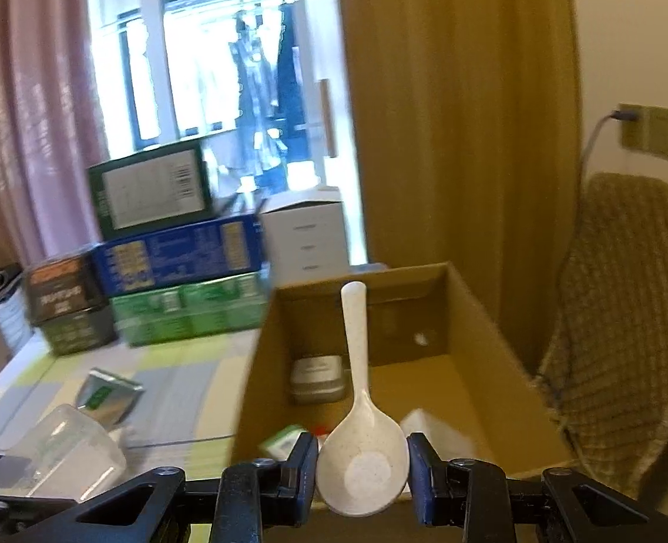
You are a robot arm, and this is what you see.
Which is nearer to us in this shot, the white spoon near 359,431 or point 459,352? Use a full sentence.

Weighing the white spoon near 359,431 against point 459,352 for camera distance, the nearer is the white spoon near 359,431.

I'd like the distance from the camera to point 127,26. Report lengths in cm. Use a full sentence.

The depth of point 127,26 is 153.1 cm.

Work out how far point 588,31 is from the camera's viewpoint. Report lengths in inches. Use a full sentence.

Seen from the camera, point 588,31 lies at a depth of 27.2 in.

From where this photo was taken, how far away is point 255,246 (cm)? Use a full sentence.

Point 255,246 appears at a camera distance of 64.4 cm.

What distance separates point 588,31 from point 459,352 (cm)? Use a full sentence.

Point 459,352 lies at a distance from point 588,31 of about 72.9 cm.

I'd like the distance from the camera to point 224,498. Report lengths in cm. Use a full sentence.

The depth of point 224,498 is 7.4 cm.

